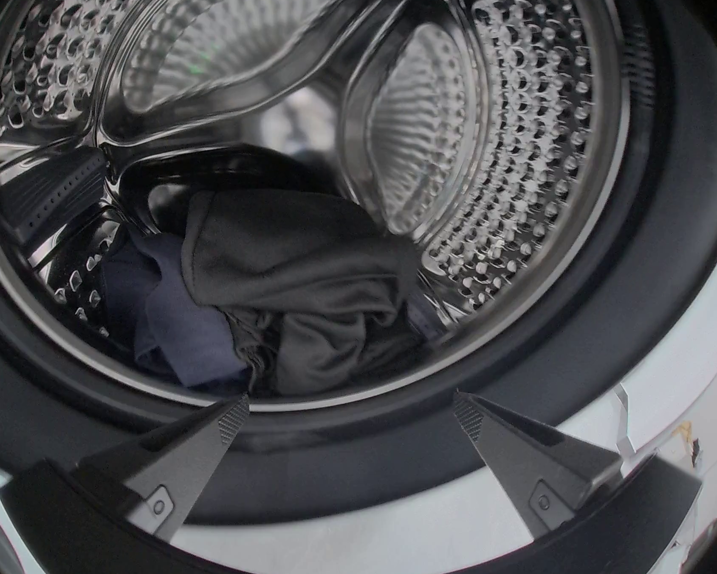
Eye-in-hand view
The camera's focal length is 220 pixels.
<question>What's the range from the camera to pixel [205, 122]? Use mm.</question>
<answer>154 mm.</answer>
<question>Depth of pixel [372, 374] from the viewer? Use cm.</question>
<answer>14.4 cm.</answer>
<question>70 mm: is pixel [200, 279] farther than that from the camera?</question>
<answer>Yes.</answer>
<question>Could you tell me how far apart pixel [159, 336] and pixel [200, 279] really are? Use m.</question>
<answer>0.043 m.</answer>
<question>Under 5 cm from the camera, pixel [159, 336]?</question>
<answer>No.</answer>
